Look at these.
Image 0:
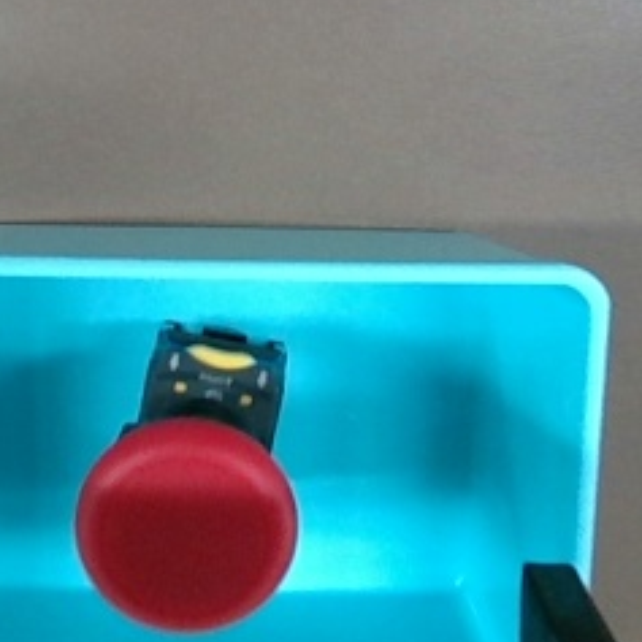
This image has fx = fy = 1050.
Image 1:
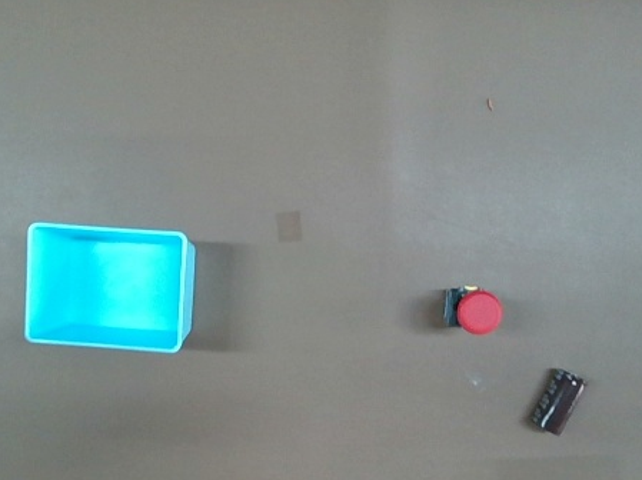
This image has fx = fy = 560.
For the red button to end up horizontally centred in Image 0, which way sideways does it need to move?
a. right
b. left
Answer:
a. right
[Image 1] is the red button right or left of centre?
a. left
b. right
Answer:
b. right
